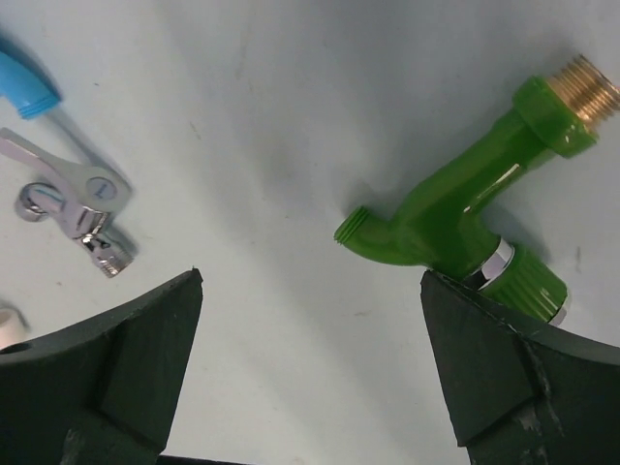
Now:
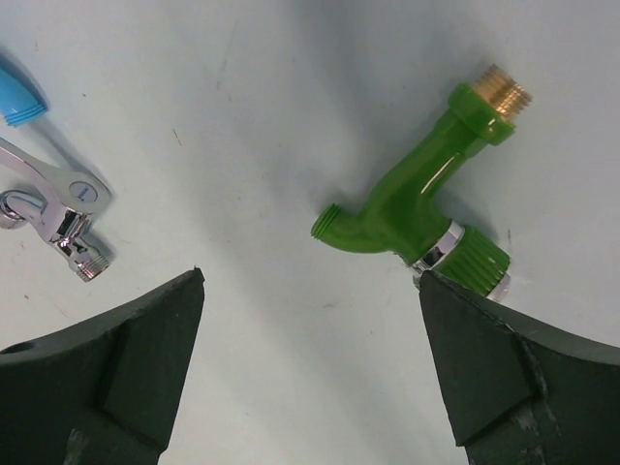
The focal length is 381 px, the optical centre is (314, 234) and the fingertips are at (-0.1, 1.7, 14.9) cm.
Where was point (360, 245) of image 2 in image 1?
[388, 256]
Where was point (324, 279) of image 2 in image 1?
[351, 286]
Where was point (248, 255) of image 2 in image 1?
[272, 257]
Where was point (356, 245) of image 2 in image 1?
[383, 255]
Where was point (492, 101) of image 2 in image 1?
[573, 103]
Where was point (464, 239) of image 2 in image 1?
[514, 264]
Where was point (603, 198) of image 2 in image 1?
out of view
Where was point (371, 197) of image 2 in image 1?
[406, 203]
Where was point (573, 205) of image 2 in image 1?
out of view
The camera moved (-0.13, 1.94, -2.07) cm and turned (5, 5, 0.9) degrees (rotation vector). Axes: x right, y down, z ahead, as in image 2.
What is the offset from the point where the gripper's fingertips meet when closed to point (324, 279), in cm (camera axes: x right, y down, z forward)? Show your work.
In image 1: (351, 286)
Lens distortion: small
With the camera's turn undone = (351, 286) rotated by (-5, -5, -0.9) degrees = (319, 320)
Disparity in y = 320 - 279 = 41 px
Pixels from centre = 320 - 234 = 86 px
Depth = (focal length * move down - pixels from centre * move ahead) / disparity = (381 * 1.94 - 86 * (-2.07)) / 41 = (739.14 - (-178.02)) / 41 = 917.16 / 41 = 22.4 cm
Right of the camera = (x - centre x) * depth / focal length = (324 - 314) * 22.4 / 381 = 0.6 cm
Down from the camera = (y - centre y) * depth / focal length = (279 - 234) * 22.4 / 381 = 2.6 cm
Offset = (right, down, depth) - fingertips = (0.6, 2.6, 22.4) - (-0.1, 1.7, 14.9) = (0.7, 0.9, 7.5) cm
Between the fingers? no
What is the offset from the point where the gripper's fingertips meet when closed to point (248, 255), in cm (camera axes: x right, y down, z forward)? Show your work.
In image 1: (272, 257)
Lens distortion: small
With the camera's turn undone = (272, 257) rotated by (-5, -5, -0.9) degrees = (238, 292)
Disparity in y = 292 - 255 = 37 px
Pixels from centre = 292 - 234 = 58 px
Depth = (focal length * move down - pixels from centre * move ahead) / disparity = (381 * 1.94 - 58 * (-2.07)) / 37 = (739.14 - (-120.06)) / 37 = 859.2 / 37 = 23.2 cm
Right of the camera = (x - centre x) * depth / focal length = (248 - 314) * 23.2 / 381 = -4.0 cm
Down from the camera = (y - centre y) * depth / focal length = (255 - 234) * 23.2 / 381 = 1.3 cm
Offset = (right, down, depth) - fingertips = (-4.0, 1.3, 23.2) - (-0.1, 1.7, 14.9) = (-3.9, -0.4, 8.3) cm
Between the fingers? no
